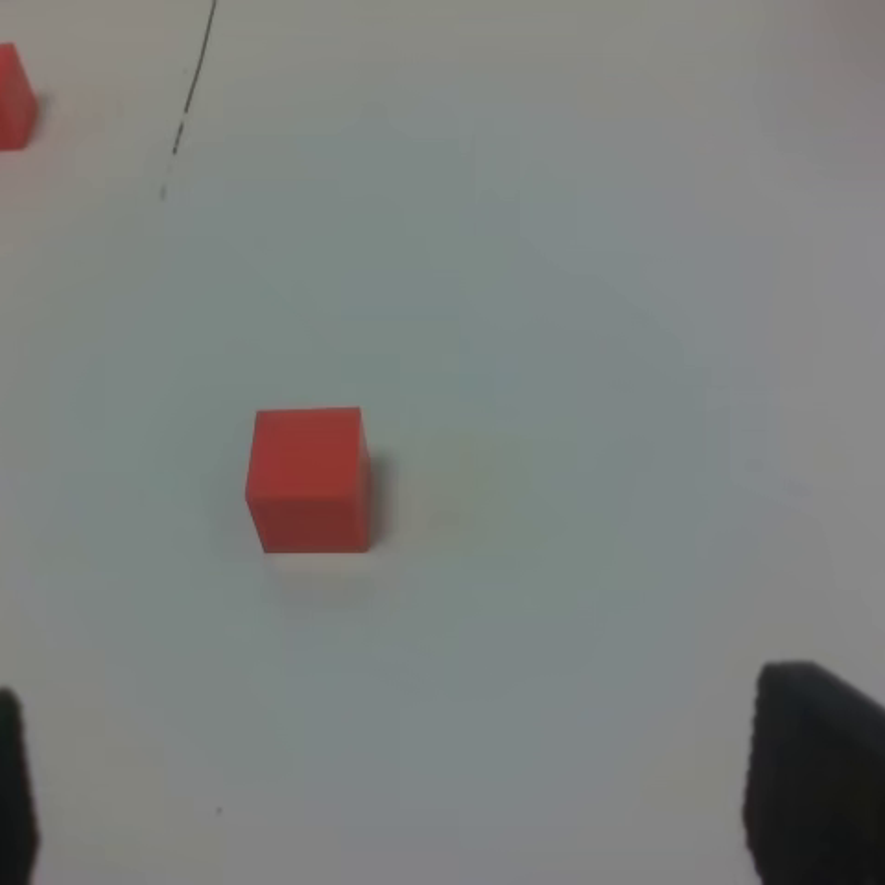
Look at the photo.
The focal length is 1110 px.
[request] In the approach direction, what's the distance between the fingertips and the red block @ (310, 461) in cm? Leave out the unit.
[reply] 26.8
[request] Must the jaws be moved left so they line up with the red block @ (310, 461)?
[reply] yes
